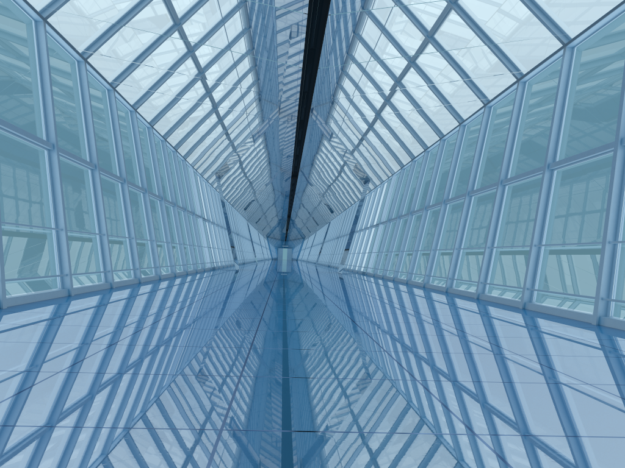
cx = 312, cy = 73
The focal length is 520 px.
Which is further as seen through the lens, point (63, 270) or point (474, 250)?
point (474, 250)

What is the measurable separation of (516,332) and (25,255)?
29.0m

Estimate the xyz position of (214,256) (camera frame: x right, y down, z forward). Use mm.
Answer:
(-4436, 8329, 23403)

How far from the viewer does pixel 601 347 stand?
4.42 metres

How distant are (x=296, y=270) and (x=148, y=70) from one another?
19171 millimetres

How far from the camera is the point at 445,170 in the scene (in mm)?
31644

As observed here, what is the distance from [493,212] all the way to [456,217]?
18.9m

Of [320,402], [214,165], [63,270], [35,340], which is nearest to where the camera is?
[320,402]

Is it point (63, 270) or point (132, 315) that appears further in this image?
point (63, 270)

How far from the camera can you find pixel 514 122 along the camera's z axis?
1107cm

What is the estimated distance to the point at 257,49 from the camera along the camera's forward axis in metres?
8.09

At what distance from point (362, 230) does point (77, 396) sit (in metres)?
22.7

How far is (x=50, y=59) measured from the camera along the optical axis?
120 ft

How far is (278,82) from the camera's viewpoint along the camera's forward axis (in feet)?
30.9

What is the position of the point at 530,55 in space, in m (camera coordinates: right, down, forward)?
(4.10, -0.34, 9.72)

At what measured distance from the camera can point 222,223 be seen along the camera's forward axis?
23890 mm

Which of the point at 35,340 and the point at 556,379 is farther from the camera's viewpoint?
the point at 35,340

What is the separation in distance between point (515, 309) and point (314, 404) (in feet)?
21.1

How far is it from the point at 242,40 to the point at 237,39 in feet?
0.28

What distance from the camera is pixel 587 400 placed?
2639mm

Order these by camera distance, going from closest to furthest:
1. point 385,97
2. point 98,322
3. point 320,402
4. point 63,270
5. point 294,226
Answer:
point 320,402
point 98,322
point 63,270
point 385,97
point 294,226

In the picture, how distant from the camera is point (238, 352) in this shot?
3640mm

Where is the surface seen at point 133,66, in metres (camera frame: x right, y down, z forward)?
(-3.66, -0.15, 10.60)
